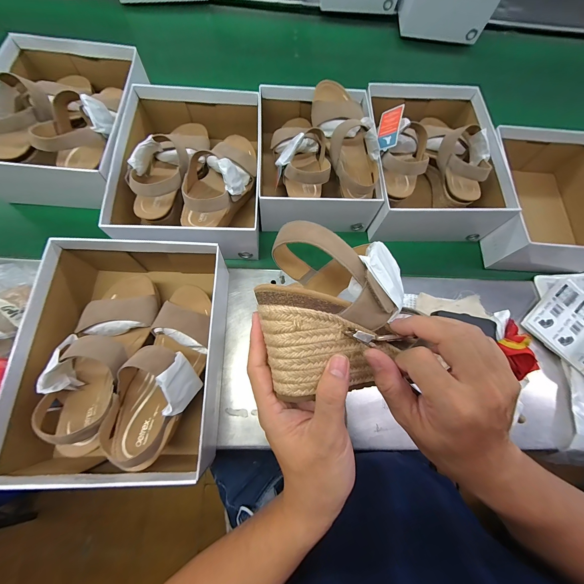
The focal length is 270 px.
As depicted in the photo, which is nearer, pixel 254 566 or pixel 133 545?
pixel 254 566

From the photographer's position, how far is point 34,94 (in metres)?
0.46

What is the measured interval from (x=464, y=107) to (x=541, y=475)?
0.68 metres

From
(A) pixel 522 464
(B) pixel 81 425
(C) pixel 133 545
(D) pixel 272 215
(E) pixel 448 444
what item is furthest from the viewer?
(C) pixel 133 545

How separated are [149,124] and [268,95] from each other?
25.1 cm

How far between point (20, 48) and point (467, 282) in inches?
38.37

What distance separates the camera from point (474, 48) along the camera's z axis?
0.81m

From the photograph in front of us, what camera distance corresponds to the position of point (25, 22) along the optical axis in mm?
710

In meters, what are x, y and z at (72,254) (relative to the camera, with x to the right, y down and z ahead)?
(-0.335, -0.057, 0.409)

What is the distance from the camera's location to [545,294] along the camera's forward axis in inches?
20.21

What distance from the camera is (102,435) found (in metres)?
0.29

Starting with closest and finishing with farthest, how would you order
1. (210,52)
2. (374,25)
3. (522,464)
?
1. (522,464)
2. (210,52)
3. (374,25)

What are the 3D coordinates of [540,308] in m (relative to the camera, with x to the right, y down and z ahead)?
(0.458, 0.030, 0.495)

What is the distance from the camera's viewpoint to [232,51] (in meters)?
0.73

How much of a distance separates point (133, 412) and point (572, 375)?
693 mm

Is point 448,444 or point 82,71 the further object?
point 82,71

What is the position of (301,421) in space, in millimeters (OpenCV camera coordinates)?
(7, 95, 197)

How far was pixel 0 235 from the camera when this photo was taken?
50.8cm

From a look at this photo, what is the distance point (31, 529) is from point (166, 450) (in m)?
1.11

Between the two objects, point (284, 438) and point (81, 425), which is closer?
point (284, 438)

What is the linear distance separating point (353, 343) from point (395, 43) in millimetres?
1027

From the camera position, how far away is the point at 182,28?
0.76 m

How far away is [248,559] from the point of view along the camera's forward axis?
0.20m
